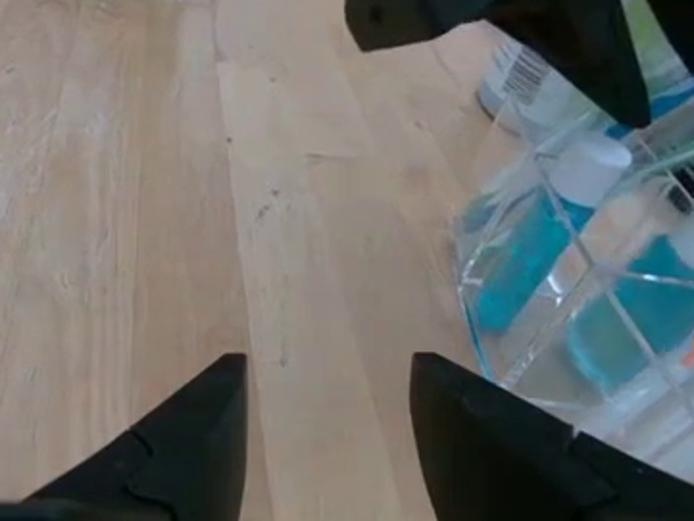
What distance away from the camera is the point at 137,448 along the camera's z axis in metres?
0.066

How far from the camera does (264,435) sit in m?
0.222

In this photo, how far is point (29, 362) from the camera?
8.38 inches

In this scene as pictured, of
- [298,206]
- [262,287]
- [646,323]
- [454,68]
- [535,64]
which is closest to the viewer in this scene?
[646,323]

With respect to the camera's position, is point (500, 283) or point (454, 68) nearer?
point (500, 283)

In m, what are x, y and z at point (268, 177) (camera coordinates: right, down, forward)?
(-0.044, -0.045, 0.335)

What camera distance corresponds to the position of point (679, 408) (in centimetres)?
20.9

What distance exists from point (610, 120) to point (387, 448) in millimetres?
152

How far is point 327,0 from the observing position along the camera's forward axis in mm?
544

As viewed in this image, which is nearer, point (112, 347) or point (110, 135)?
point (112, 347)

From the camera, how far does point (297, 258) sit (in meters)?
0.295

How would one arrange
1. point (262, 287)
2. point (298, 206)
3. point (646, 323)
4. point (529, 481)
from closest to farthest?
point (529, 481) < point (646, 323) < point (262, 287) < point (298, 206)

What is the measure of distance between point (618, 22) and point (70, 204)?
0.762ft

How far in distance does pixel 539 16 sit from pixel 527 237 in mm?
87

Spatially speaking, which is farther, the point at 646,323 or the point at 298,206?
the point at 298,206

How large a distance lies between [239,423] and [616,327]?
0.600ft

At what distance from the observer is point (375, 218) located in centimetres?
33.5

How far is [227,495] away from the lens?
3.20 inches

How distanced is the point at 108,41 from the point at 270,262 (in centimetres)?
21.8

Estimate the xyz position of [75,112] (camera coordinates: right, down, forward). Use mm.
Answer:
(-151, -82, 329)

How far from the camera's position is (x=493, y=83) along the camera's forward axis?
17.86 inches

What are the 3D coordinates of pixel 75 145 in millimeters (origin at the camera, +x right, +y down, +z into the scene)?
(-141, -60, 309)

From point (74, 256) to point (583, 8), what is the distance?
21.3 cm
